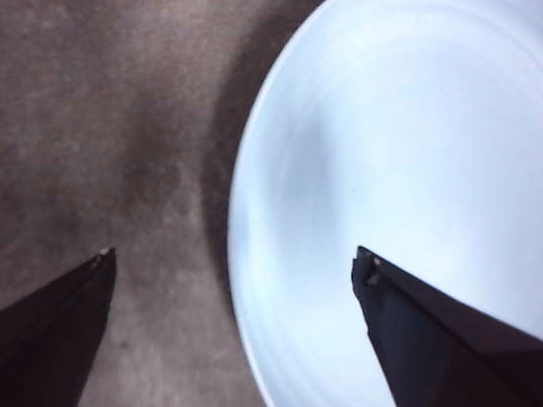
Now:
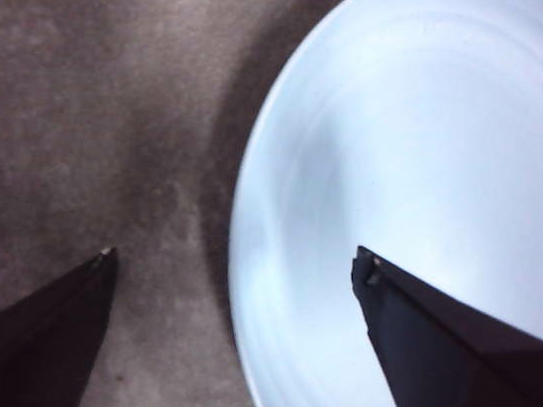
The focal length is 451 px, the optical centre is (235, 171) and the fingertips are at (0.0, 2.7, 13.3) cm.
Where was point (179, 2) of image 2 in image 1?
out of view
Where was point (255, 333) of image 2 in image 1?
[254, 312]
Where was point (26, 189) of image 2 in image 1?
[37, 164]
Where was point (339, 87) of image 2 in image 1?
[333, 74]
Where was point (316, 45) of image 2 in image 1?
[312, 32]
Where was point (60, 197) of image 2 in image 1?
[69, 172]
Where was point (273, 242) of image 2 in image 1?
[268, 226]
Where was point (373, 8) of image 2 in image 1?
out of view
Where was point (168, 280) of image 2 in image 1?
[171, 253]
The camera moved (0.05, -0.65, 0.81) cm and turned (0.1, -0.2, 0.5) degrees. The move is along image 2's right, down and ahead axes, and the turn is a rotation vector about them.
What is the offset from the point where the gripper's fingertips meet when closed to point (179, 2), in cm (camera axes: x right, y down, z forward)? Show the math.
Match in image 1: out of view, so can't triangulate
Depth by eye ≈ 15.0 cm
Right of the camera = (x - centre x) * depth / focal length = (179 - 235) * 15.0 / 451 = -1.9 cm
Down from the camera = (y - centre y) * depth / focal length = (2 - 171) * 15.0 / 451 = -5.6 cm
Offset = (right, down, depth) - fingertips = (-1.9, -5.6, 15.0) - (0.0, 2.7, 13.3) = (-1.9, -8.3, 1.7) cm
Between the fingers? no
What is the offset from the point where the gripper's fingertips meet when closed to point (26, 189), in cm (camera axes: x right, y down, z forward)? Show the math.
Match in image 1: (37, 164)
Lens distortion: small
Without the rotation = (37, 164) rotated by (-0.1, 0.2, -0.5) degrees = (39, 167)
Disparity in y = 167 - 189 = -22 px
Pixels from centre = 167 - 171 = -4 px
Depth = (focal length * move down - pixels from centre * move ahead) / disparity = (451 * (-0.65) - (-4) * 0.81) / (-22) = (-293.15 - (-3.24)) / (-22) = -289.91 / (-22) = 13.2 cm
Right of the camera = (x - centre x) * depth / focal length = (26 - 235) * 13.2 / 451 = -6.1 cm
Down from the camera = (y - centre y) * depth / focal length = (189 - 171) * 13.2 / 451 = 0.5 cm
Offset = (right, down, depth) - fingertips = (-6.1, 0.5, 13.2) - (0.0, 2.7, 13.3) = (-6.1, -2.2, -0.1) cm
Between the fingers? no
